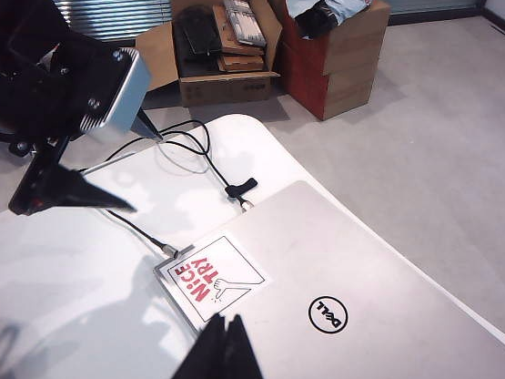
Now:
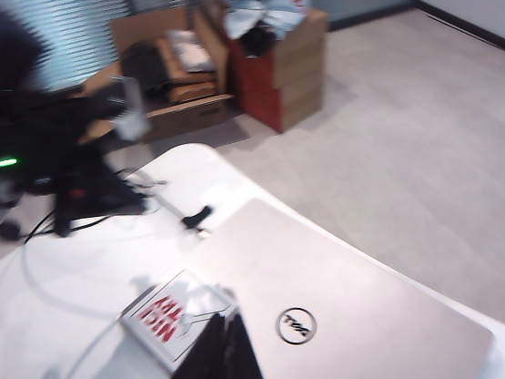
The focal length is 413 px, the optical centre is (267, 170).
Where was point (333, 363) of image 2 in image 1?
[361, 359]
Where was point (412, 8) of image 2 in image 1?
[477, 15]
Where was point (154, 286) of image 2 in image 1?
[192, 246]
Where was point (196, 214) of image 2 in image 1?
[240, 185]
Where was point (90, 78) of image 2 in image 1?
[141, 34]
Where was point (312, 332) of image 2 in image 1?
[342, 323]
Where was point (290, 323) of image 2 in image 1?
[322, 311]
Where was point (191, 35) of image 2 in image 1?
[248, 6]
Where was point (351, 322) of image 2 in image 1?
[384, 322]
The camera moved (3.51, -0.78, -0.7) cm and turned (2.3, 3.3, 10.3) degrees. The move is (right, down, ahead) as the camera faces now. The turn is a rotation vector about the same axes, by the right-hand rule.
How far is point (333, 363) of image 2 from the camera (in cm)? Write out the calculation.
In image 1: (361, 359)
Lens distortion: small
With the camera's turn undone = (361, 359) rotated by (-2.3, -3.3, -10.3) degrees = (372, 359)
Parallax in x = 372 - 333 = 39 px
Pixels from centre = 372 - 267 = 105 px
Depth = (focal length * move right - pixels from centre * move ahead) / parallax = (413 * 3.51 - 105 * (-0.7)) / 39 = (1449.63 - (-73.5)) / 39 = 1523.13 / 39 = 39.1 cm
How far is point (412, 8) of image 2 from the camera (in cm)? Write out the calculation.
In image 1: (477, 15)
Lens distortion: small
With the camera's turn undone = (477, 15) rotated by (-2.3, -3.3, -10.3) degrees = (417, 6)
Parallax in x = 417 - 412 = 5 px, too small to triangulate
Depth: about 284.4 cm
